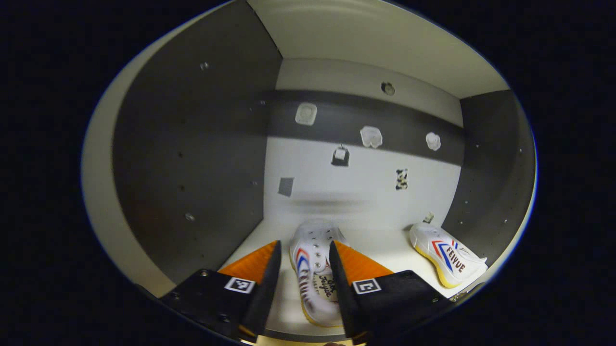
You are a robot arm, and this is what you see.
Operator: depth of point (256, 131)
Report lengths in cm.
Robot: 23.5
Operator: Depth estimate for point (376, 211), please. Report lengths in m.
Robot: 0.304
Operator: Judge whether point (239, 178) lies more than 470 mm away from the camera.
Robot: no
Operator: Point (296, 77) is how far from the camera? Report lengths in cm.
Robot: 24.6
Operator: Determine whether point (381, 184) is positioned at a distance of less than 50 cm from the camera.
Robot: yes
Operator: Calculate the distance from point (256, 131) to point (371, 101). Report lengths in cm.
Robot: 22.0
